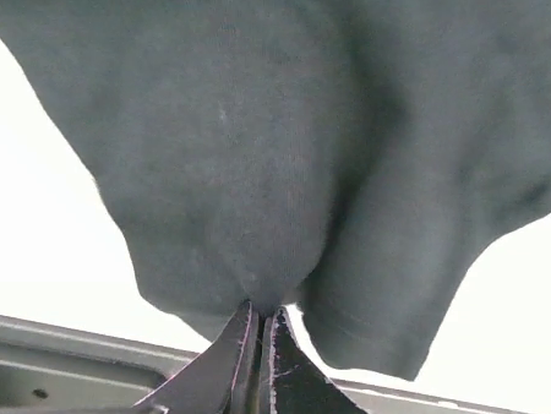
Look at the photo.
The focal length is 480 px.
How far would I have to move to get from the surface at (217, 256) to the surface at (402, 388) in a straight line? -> 10.4 cm
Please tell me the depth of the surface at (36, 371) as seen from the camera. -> 18.9 cm
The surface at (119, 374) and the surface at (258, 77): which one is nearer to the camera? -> the surface at (258, 77)
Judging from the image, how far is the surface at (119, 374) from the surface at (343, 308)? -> 9.7 cm
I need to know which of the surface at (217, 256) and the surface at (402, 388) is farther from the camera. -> the surface at (402, 388)
